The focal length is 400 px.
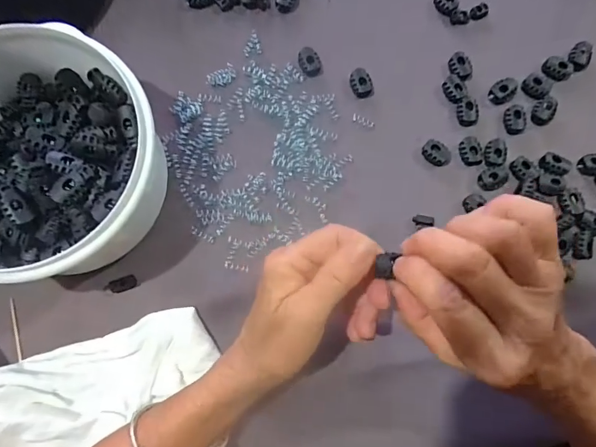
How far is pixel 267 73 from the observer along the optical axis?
339 millimetres

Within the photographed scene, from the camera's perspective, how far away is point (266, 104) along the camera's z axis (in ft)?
1.092

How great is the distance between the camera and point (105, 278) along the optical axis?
0.998ft

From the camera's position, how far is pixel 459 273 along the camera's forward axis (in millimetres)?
187

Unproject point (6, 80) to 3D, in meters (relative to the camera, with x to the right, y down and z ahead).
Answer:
(-0.208, -0.101, 0.294)

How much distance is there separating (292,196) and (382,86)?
122 mm

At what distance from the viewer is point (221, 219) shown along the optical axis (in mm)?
313

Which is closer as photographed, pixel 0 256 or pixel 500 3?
pixel 0 256

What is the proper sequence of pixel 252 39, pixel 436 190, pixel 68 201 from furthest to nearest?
pixel 252 39 → pixel 436 190 → pixel 68 201

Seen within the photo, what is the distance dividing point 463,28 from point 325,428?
0.346 meters

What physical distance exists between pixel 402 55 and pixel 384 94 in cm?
4.0

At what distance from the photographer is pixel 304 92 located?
0.335 metres

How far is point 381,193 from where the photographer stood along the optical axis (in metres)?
0.319

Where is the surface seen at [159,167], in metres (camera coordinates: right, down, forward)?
(-0.105, -0.042, 0.307)

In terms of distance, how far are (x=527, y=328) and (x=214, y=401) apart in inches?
6.89

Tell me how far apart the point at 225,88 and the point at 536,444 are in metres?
0.359

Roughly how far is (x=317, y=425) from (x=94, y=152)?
0.243 metres

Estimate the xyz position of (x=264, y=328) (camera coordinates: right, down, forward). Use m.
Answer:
(-0.019, 0.061, 0.224)

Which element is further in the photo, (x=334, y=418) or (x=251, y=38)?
(x=251, y=38)

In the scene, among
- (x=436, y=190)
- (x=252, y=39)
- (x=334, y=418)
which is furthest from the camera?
(x=252, y=39)

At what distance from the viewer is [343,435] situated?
0.915 feet

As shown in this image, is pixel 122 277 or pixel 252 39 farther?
pixel 252 39

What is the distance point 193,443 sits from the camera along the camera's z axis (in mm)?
234
